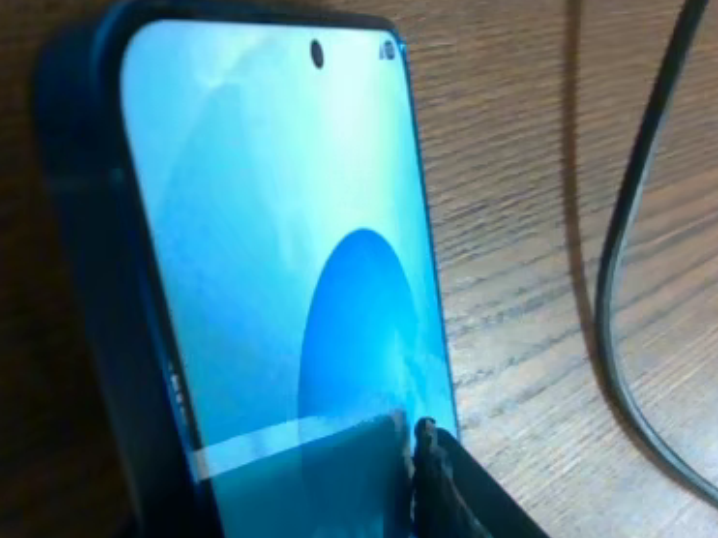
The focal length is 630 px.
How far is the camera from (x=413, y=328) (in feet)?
0.33

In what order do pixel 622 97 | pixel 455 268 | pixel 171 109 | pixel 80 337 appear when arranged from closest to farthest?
1. pixel 171 109
2. pixel 80 337
3. pixel 455 268
4. pixel 622 97

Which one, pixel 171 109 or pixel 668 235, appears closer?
pixel 171 109

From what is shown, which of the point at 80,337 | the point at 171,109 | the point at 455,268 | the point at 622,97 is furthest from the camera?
the point at 622,97

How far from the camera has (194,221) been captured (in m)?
0.07

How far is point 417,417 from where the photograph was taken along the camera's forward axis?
0.327ft

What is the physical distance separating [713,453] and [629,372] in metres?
0.06

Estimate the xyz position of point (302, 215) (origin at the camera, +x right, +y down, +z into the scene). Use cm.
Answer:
(-0.7, -0.7, 8.0)

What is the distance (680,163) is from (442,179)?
0.09 m

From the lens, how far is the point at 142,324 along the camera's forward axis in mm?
64

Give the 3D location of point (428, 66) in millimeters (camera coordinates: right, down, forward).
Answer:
(13, -39, 121)

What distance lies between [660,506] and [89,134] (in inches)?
7.75

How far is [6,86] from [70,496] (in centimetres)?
5.8

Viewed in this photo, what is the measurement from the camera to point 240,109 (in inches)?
2.78

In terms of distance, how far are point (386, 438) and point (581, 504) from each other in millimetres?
101

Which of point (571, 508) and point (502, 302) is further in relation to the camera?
point (571, 508)

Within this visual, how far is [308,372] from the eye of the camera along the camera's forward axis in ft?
0.26

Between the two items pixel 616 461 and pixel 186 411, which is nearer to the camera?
pixel 186 411

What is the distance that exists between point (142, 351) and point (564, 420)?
0.406ft

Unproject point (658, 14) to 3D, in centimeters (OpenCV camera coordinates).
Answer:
(8.0, -6.8, 16.7)

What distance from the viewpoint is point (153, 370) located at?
2.54 inches

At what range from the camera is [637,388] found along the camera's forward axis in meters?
0.18

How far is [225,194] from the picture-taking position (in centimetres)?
7.0
